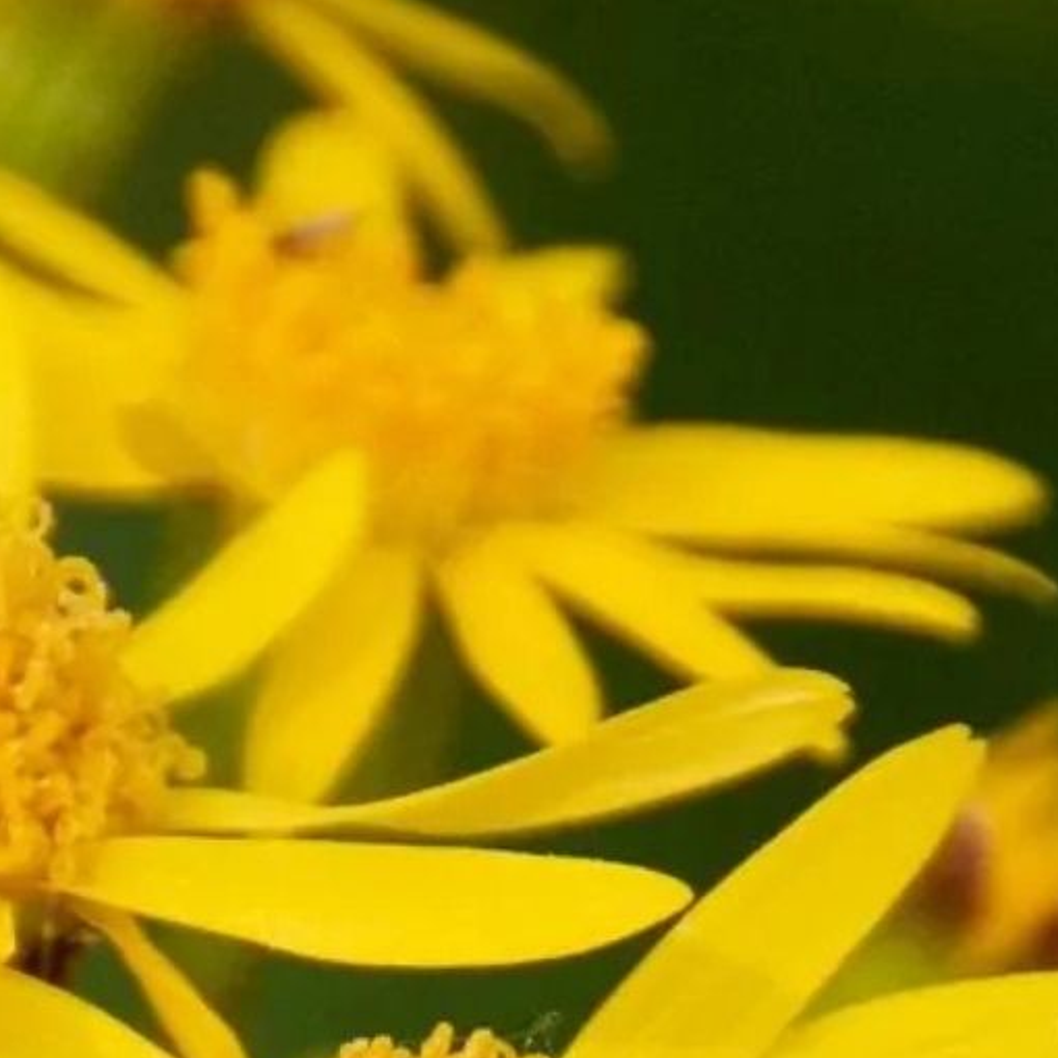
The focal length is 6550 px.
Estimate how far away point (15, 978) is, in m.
0.102
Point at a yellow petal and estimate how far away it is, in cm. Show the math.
Pixel: (571, 774)
Endpoints: (175, 828), (847, 712)
Size in the image = √((847 - 175)² + (828 - 712)²) = 682 px
Physical size ≈ 1.1 cm
Depth = focal length · physical size / size in the image = 6550 · 1.1 / 682 = 10.6 cm
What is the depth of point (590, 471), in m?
0.124
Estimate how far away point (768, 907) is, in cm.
10.4
